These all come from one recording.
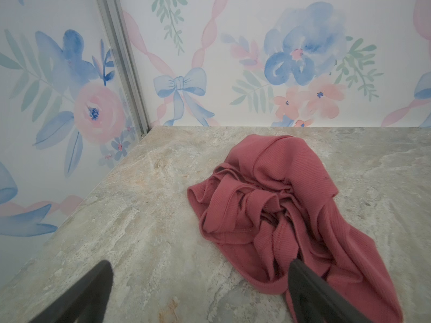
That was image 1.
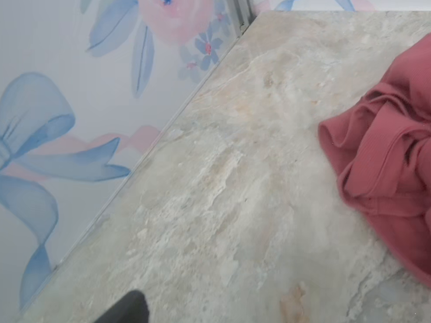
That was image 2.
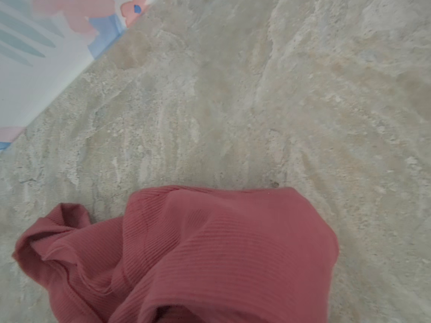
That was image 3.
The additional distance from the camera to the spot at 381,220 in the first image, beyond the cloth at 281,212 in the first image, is 3.7 centimeters.
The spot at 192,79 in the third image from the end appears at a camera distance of 45.2 centimeters.
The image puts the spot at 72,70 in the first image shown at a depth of 31.2 centimeters.
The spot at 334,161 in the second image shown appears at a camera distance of 24.3 centimeters.
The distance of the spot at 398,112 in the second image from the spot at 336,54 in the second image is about 17.3 centimeters.
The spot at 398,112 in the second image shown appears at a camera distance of 19.3 centimeters.
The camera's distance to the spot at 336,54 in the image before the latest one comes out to 33.9 centimeters.
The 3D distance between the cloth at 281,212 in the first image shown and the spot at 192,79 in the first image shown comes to 37.5 centimeters.
